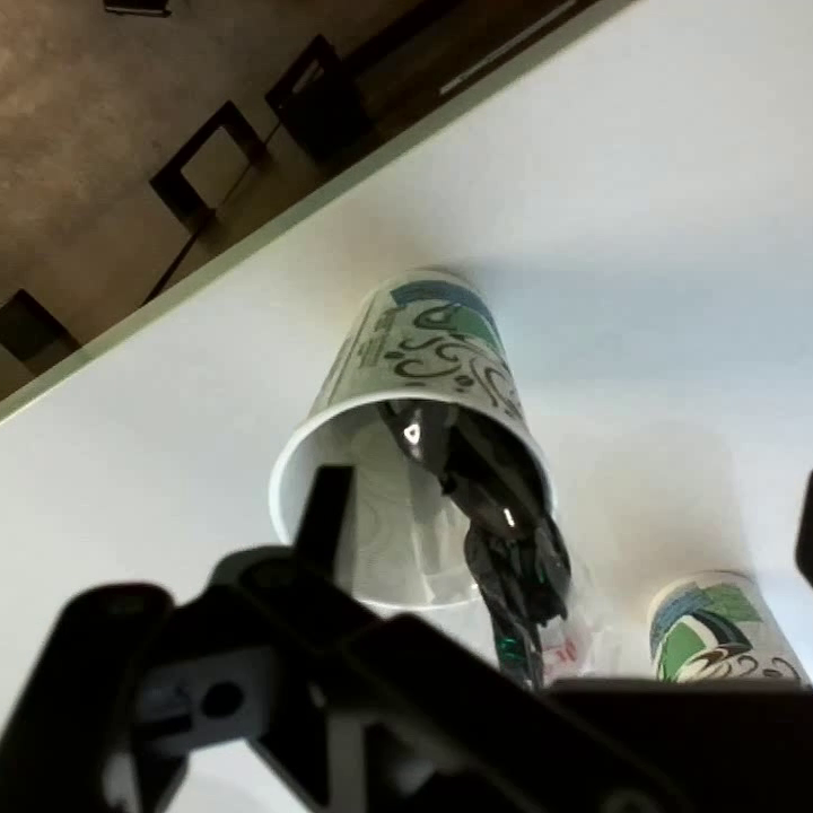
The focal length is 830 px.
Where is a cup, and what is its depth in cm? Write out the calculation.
Location: (717, 639)
Edge pixels: (647, 625), (778, 628)
Span in pixels = √((778 − 647)² + (628 − 625)²) = 131 px
Physical span ≈ 6.1 cm
Depth = focal length × physical span / span in pixels = 830 × 6.1 / 131 = 38.6 cm
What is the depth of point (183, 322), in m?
0.36
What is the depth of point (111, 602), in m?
0.10
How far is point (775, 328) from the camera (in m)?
0.35
